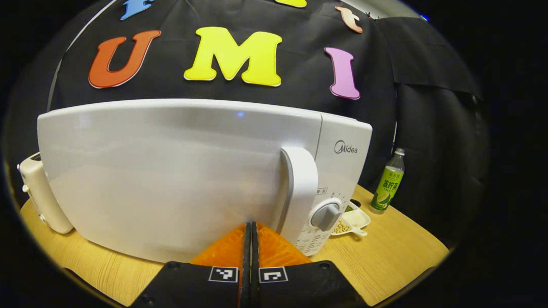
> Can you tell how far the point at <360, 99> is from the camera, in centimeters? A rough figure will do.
It's 63 cm away.
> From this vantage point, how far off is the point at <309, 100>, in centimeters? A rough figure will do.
About 56 cm from the camera.
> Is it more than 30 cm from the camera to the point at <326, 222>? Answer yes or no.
No.
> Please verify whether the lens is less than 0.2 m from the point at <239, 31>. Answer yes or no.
No.
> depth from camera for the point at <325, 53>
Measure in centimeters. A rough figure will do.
It's 54 cm away.
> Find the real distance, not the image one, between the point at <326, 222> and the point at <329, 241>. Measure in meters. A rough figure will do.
They're about 0.15 m apart.
